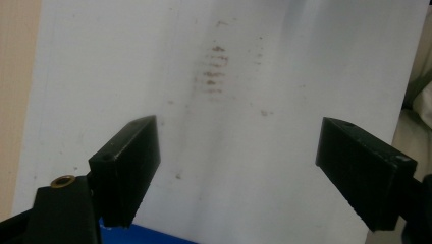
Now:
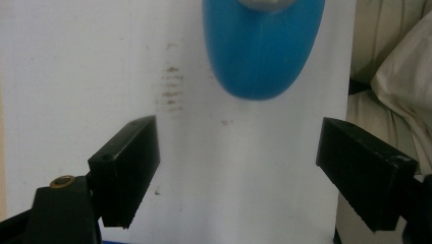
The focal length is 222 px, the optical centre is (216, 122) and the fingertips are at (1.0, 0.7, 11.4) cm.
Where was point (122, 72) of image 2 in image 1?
[165, 44]
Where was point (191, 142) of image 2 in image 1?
[224, 129]
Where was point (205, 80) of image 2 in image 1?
[251, 66]
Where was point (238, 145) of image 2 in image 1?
[275, 140]
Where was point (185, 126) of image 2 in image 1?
[222, 111]
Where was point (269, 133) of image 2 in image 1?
[310, 131]
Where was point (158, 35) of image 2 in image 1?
[210, 10]
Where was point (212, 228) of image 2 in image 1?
[230, 223]
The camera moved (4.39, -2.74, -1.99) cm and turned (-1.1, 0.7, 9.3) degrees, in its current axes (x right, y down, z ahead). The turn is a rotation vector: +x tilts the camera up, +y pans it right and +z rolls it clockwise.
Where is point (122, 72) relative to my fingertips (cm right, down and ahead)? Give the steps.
Same point in image 1: (165, 44)
Lens distortion: small
Without the rotation = (165, 44) rotated by (1.1, -0.7, -9.3) degrees = (149, 49)
Disparity in x = 149 − 122 = 27 px
Pixels from centre = 149 − 216 = -67 px
Depth = (focal length × move right − pixels from centre × move ahead) ÷ disparity = (222 × 4.39 − (-67) × (-1.99)) ÷ 27 = (974.58 − 133.33) ÷ 27 = 841.25 ÷ 27 = 31.2 cm
Right of the camera = (x − centre x) × depth ÷ focal length = (122 − 216) × 31.2 ÷ 222 = -13.2 cm
Down from the camera = (y − centre y) × depth ÷ focal length = (72 − 122) × 31.2 ÷ 222 = -7.0 cm
Offset = (right, down, depth) − fingertips = (-13.2, -7.0, 31.2) − (1.0, 0.7, 11.4) = (-14.2, -7.7, 19.8) cm
Is that point where the fingertips would close? no
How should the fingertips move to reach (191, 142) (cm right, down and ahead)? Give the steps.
Same point in image 1: (224, 129)
Lens distortion: small
Without the rotation = (224, 129) rotated by (1.1, -0.7, -9.3) degrees = (222, 124)
Disparity in x = 222 − 191 = 31 px
Pixels from centre = 222 − 216 = 6 px
Depth = (focal length × move right − pixels from centre × move ahead) ÷ disparity = (222 × 4.39 − 6 × (-1.99)) ÷ 31 = (974.58 − (-11.94)) ÷ 31 = 986.52 ÷ 31 = 31.8 cm
Right of the camera = (x − centre x) × depth ÷ focal length = (191 − 216) × 31.8 ÷ 222 = -3.6 cm
Down from the camera = (y − centre y) × depth ÷ focal length = (142 − 122) × 31.8 ÷ 222 = 2.9 cm
Offset = (right, down, depth) − fingertips = (-3.6, 2.9, 31.8) − (1.0, 0.7, 11.4) = (-4.6, 2.2, 20.4) cm
Is that point where the fingertips would close? no
